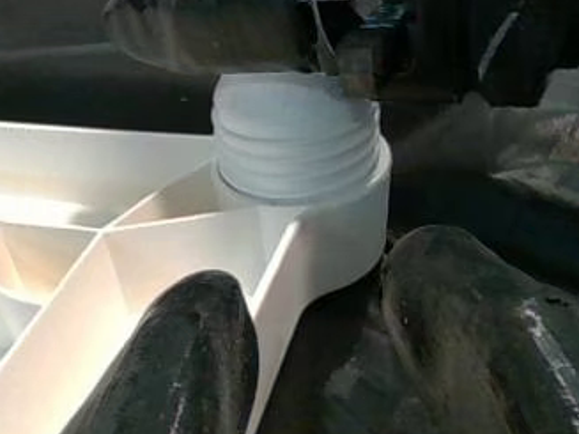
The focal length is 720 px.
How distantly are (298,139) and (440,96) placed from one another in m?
0.038

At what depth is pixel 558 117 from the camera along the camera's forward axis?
253 mm

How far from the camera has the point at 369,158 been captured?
19.2 centimetres

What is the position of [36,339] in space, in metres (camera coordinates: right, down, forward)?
(-0.057, 0.027, 0.161)

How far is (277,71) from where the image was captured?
0.165m

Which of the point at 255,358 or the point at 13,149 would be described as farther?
the point at 13,149

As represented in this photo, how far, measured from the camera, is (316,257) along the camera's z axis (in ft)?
0.636

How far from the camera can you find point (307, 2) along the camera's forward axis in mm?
147

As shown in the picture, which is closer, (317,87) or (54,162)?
(317,87)

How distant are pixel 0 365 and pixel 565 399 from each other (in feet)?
0.392

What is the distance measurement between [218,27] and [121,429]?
0.367 ft

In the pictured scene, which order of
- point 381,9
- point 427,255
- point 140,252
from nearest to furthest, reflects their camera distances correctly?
point 427,255, point 381,9, point 140,252

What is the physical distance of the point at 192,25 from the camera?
0.162 metres

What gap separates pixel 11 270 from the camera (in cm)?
19.5

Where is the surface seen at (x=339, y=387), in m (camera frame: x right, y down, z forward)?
(0.012, 0.042, 0.182)

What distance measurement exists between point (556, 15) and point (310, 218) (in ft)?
0.256

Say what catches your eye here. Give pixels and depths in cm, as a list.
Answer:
- corner socket (296,209): 18.7 cm

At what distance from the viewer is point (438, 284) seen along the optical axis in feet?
0.277
